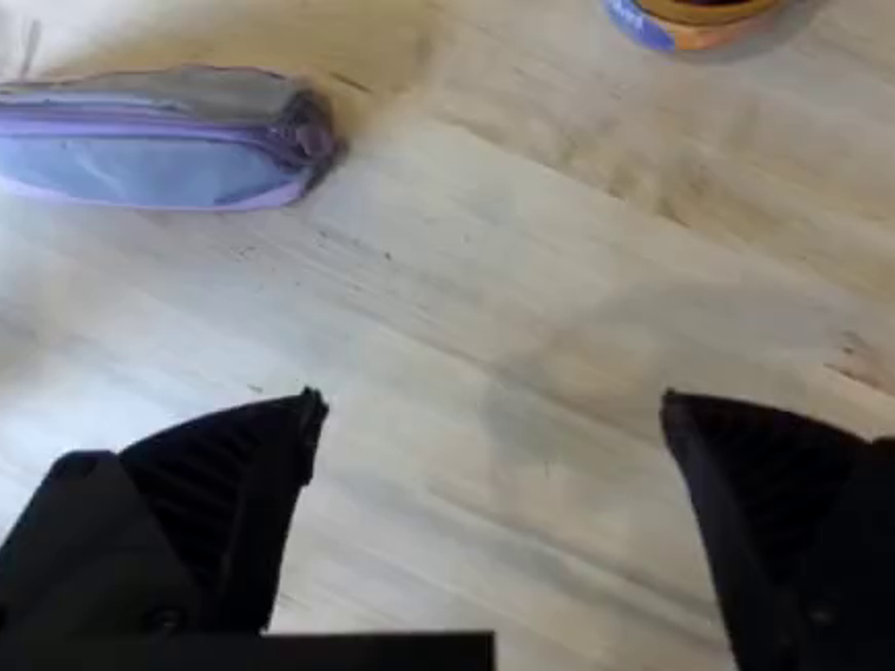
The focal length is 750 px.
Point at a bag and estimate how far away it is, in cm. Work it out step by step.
Position in the image: (186, 136)
Edges: (131, 73), (131, 206)
Apparent span = 206 - 73 = 133 px
Physical span ≈ 7.7 cm
Depth = focal length × physical span / apparent span = 750 × 7.7 / 133 = 43.4 cm
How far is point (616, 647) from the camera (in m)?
0.495
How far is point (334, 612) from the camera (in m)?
0.512
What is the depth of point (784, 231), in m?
0.473
